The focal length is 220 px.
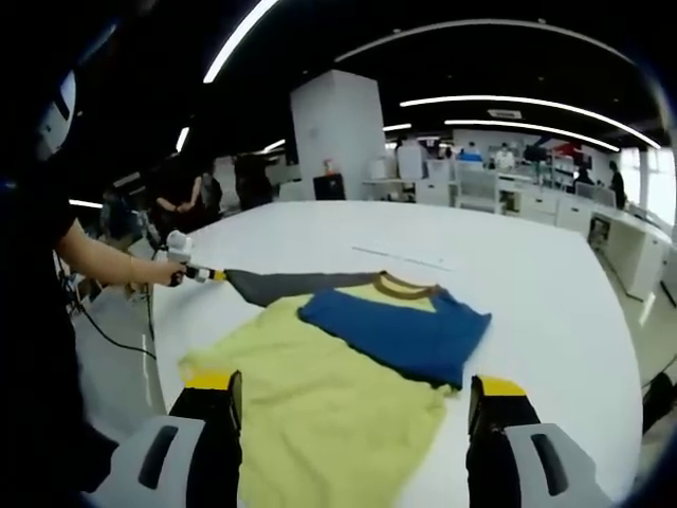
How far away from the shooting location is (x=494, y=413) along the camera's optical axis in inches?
2.41

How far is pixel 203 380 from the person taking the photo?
0.271ft

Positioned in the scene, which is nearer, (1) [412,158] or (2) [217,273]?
(2) [217,273]

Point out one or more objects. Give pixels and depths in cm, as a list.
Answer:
- table [400,256]: 55.7 cm
- blue sleeve [397,334]: 30.6 cm
- garment [316,407]: 21.9 cm

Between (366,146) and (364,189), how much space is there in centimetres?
68.4

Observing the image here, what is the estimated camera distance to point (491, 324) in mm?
296

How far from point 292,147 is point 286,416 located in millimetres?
3941

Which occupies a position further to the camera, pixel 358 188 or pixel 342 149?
pixel 358 188

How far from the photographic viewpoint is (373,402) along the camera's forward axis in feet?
0.718

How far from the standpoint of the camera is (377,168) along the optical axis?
2567 millimetres

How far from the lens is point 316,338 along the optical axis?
328 mm

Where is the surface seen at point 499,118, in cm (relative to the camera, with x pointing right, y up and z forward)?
(407.5, 416.8, 402.4)

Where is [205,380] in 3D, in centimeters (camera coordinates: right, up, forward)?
(-7.0, -5.3, 8.3)

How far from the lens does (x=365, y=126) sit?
2.814m

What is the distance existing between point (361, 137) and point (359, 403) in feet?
10.918

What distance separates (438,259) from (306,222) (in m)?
0.667

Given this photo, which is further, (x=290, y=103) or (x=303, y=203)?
(x=290, y=103)

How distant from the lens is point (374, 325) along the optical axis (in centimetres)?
33.1
